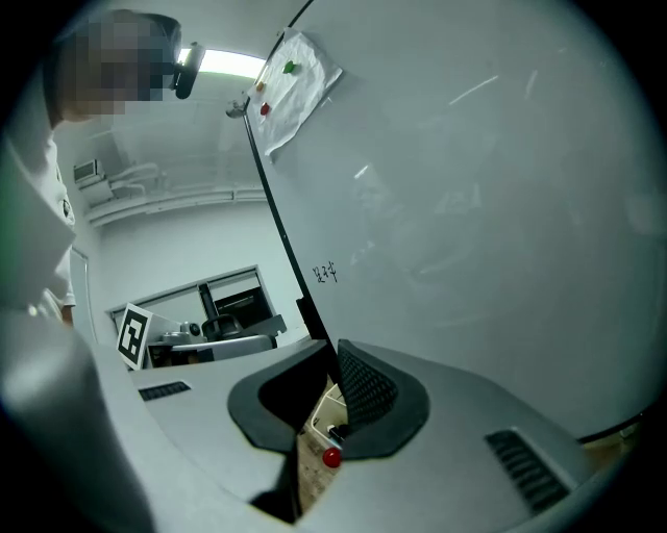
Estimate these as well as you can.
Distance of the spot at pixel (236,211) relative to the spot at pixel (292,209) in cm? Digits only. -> 258.4
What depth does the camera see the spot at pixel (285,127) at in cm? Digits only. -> 21.2
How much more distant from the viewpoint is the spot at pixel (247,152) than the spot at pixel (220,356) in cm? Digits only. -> 200.3
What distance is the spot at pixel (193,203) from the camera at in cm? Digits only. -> 165.8
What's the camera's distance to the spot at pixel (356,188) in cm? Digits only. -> 16.1
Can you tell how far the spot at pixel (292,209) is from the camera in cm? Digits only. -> 24.9
